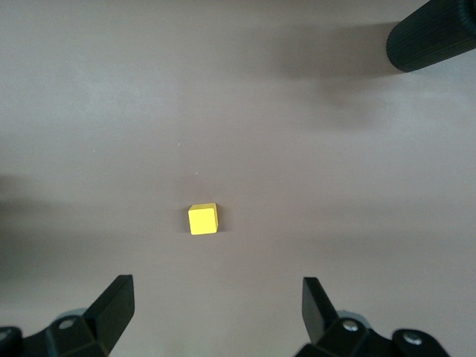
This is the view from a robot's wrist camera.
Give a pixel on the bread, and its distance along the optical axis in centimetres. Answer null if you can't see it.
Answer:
null
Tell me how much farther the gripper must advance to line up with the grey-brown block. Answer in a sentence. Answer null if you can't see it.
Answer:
null
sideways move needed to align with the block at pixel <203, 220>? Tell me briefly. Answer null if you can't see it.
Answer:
Roughly 5.5 cm left.
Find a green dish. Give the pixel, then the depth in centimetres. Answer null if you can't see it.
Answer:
null
